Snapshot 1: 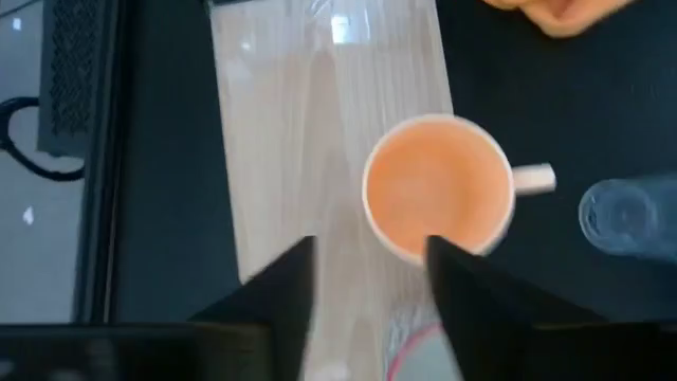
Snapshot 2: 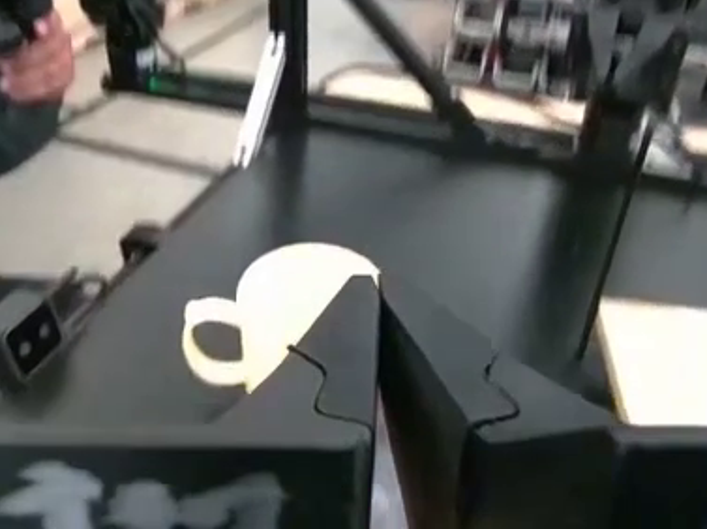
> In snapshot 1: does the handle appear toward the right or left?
Right.
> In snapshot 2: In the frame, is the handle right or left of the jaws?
Left.
